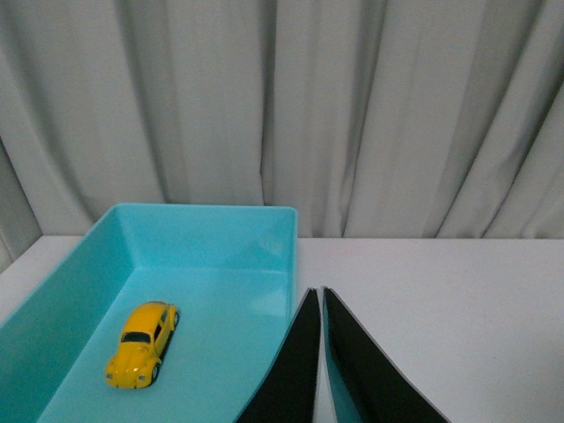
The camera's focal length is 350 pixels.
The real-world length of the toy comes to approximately 90 mm.
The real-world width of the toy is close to 43 mm.
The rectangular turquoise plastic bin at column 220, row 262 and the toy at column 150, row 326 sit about 150 mm from each other.
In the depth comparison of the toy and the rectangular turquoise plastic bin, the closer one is the toy.
